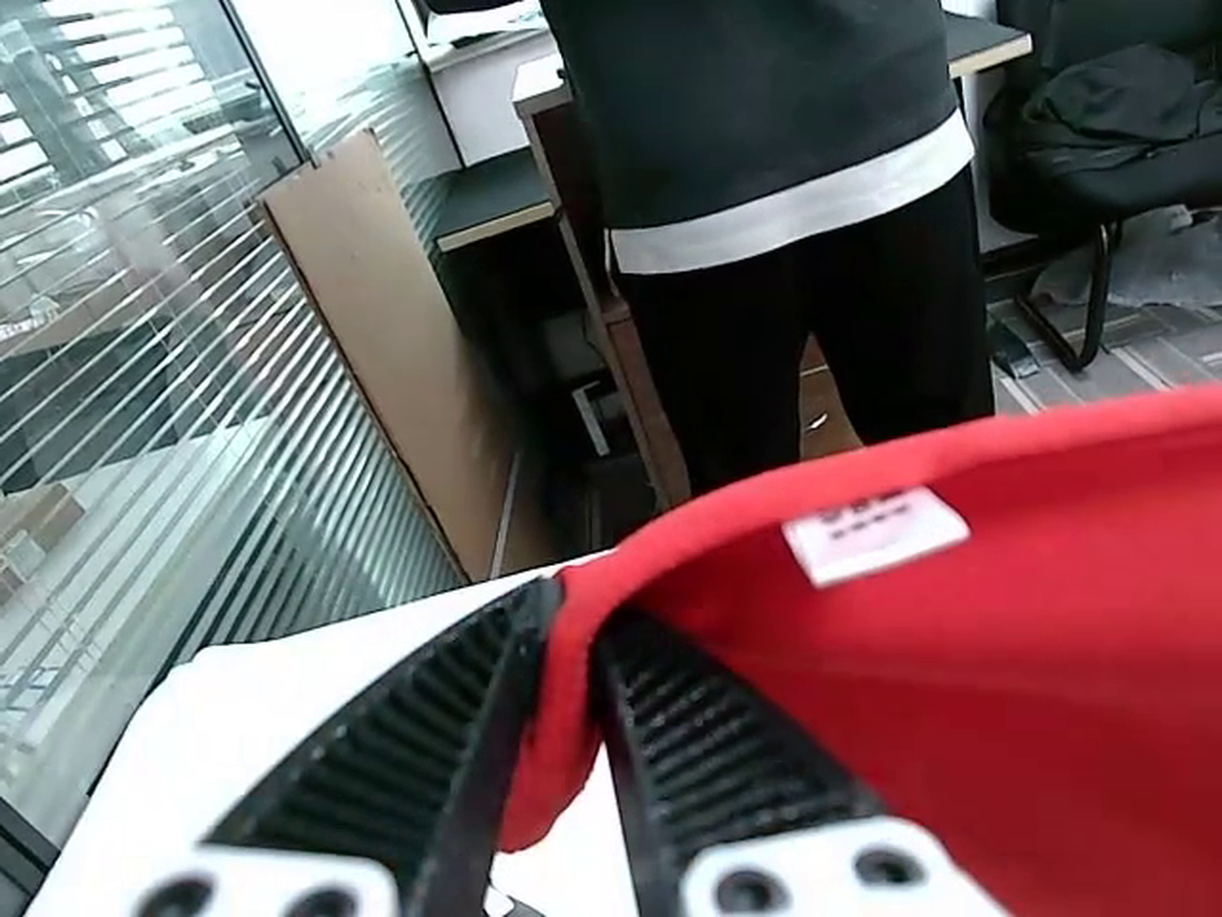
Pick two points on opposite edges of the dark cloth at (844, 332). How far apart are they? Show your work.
Actual size ≈ 33.9 cm
Endpoints: (660, 389), (983, 290)
Size in the image = √((983 − 660)² + (389 − 290)²) = 338 px
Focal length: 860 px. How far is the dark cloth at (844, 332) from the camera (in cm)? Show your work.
Distance = focal length × actual size ÷ size in the image = 860 × 33.9 ÷ 338 = 86.3 cm
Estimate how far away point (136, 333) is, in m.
0.93
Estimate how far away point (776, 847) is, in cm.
7.7
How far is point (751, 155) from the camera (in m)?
0.73
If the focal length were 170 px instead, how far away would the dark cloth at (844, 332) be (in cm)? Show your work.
Distance = focal length × actual size ÷ size in the image = 170 × 33.9 ÷ 338 = 17.1 cm
